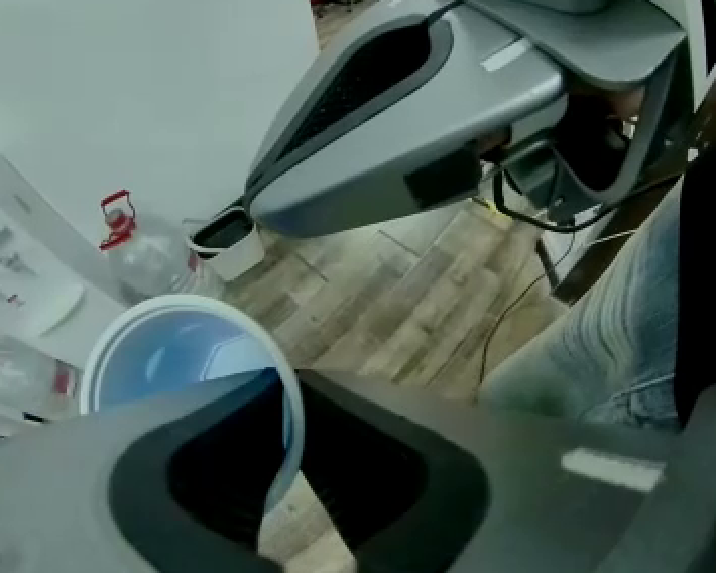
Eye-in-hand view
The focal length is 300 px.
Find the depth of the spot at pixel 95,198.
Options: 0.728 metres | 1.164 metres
0.728 metres
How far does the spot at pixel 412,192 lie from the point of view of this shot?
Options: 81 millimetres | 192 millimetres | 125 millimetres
81 millimetres
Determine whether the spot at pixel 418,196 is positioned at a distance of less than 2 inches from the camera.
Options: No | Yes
No
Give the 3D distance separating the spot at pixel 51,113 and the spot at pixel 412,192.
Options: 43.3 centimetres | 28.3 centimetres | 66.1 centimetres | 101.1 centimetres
101.1 centimetres
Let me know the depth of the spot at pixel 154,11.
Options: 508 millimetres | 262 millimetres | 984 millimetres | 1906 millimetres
508 millimetres
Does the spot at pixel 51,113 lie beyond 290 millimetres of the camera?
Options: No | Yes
Yes
